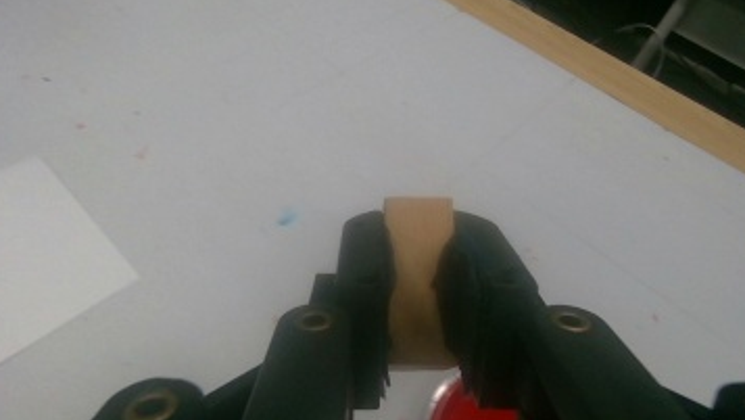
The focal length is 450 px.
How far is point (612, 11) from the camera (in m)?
1.42
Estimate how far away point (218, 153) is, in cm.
26.7
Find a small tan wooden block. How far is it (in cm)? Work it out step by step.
Location: (418, 216)
Edges: (419, 199), (421, 366)
Size in the image = √((421 − 419)² + (366 − 199)²) = 167 px
True size ≈ 3.7 cm
Depth = focal length × true size ÷ size in the image = 450 × 3.7 ÷ 167 = 10.0 cm
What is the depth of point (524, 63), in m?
0.36
